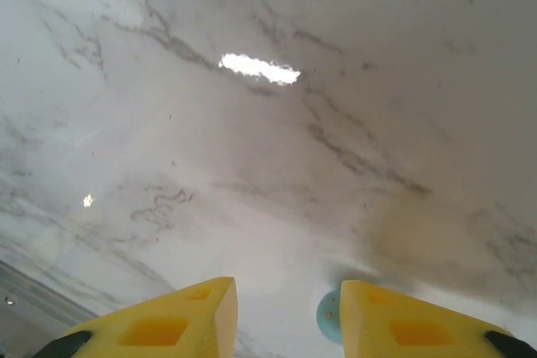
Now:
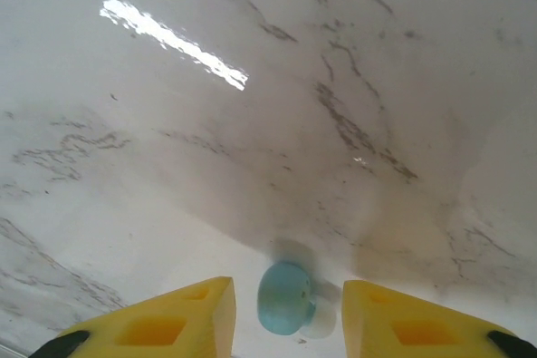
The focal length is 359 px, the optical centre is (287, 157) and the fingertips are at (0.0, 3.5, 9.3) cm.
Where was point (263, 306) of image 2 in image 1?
[324, 327]
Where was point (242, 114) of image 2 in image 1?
[262, 161]
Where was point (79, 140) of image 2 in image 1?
[163, 198]
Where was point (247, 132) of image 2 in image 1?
[271, 175]
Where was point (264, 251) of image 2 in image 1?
[321, 274]
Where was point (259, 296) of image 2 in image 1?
[319, 315]
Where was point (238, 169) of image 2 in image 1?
[276, 206]
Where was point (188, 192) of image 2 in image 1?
[247, 229]
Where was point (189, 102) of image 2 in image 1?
[223, 158]
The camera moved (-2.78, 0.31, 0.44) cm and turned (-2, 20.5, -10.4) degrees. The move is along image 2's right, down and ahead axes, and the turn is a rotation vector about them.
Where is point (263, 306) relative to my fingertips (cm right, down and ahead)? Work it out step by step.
Same point in image 1: (324, 327)
Lens distortion: small
With the camera's turn undone = (324, 327) rotated by (2, -20.5, 10.4) degrees = (163, 311)
Parallax in x = 163 - 263 = -100 px
Pixels from centre = 163 - 287 = -124 px
Depth = (focal length * move right - pixels from centre * move ahead) / parallax = (359 * (-2.78) - (-124) * 0.44) / (-100) = (-998.02 - (-54.56)) / (-100) = -943.46 / (-100) = 9.4 cm
Right of the camera = (x - centre x) * depth / focal length = (263 - 287) * 9.4 / 359 = -0.6 cm
Down from the camera = (y - centre y) * depth / focal length = (306 - 157) * 9.4 / 359 = 3.9 cm
From the fingertips = (right, down, depth) - fingertips = (-0.6, 3.9, 9.4) - (0.0, 3.5, 9.3) = (-0.6, 0.4, 0.1) cm
If I closed now, would that point be between the fingertips? yes
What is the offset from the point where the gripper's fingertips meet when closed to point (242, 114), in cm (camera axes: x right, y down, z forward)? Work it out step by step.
Same point in image 1: (262, 161)
Lens distortion: small
With the camera's turn undone = (262, 161) rotated by (2, -20.5, 10.4) degrees = (125, 131)
Parallax in x = 125 - 242 = -117 px
Pixels from centre = 125 - 287 = -162 px
Depth = (focal length * move right - pixels from centre * move ahead) / parallax = (359 * (-2.78) - (-162) * 0.44) / (-117) = (-998.02 - (-71.28)) / (-117) = -926.74 / (-117) = 7.9 cm
Right of the camera = (x - centre x) * depth / focal length = (242 - 287) * 7.9 / 359 = -1.0 cm
Down from the camera = (y - centre y) * depth / focal length = (114 - 157) * 7.9 / 359 = -0.9 cm
From the fingertips = (right, down, depth) - fingertips = (-1.0, -0.9, 7.9) - (0.0, 3.5, 9.3) = (-1.0, -4.4, -1.4) cm
If I closed now, would that point be between the fingertips? no
